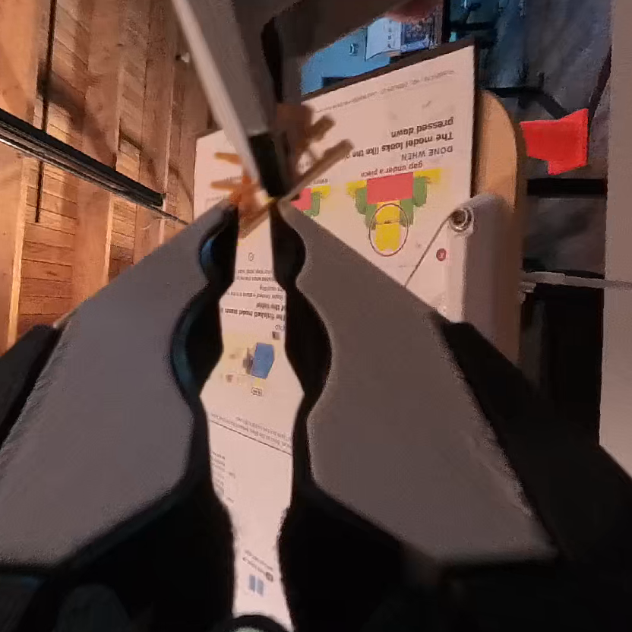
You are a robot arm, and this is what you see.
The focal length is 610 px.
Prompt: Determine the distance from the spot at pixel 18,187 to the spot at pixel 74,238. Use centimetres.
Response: 121.9 centimeters

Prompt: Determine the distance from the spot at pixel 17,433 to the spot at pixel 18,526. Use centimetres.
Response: 1.4 centimeters

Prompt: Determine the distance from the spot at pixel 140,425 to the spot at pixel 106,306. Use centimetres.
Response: 2.7 centimeters

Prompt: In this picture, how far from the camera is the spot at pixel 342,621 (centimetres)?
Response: 34.0 centimeters

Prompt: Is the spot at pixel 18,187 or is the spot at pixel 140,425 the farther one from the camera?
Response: the spot at pixel 18,187

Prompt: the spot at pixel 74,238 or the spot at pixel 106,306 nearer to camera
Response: the spot at pixel 106,306

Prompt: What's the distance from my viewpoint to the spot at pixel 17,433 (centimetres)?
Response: 7.5 centimeters

